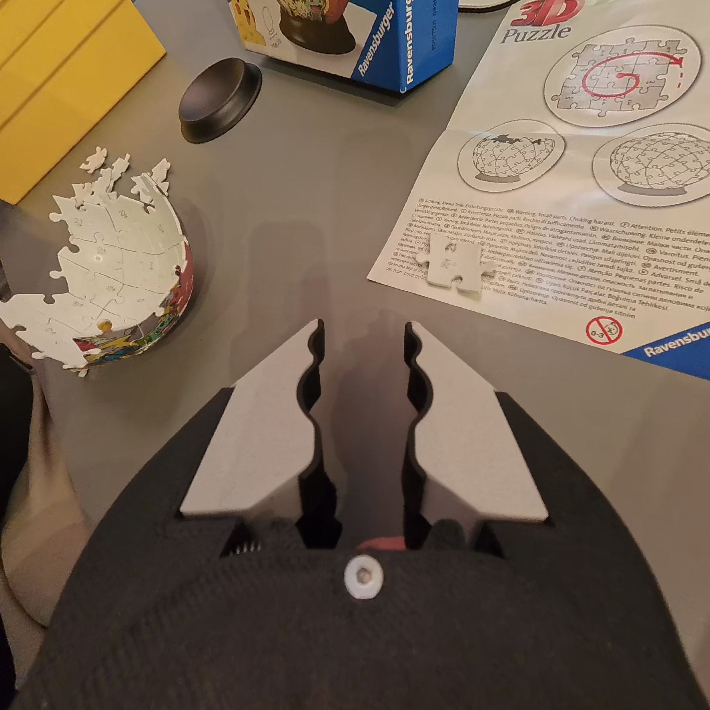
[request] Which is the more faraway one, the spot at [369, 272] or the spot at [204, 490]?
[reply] spot at [369, 272]
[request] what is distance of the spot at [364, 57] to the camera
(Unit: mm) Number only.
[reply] 199
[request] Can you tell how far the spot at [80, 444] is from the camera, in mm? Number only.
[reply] 226
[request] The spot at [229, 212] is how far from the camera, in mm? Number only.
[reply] 246
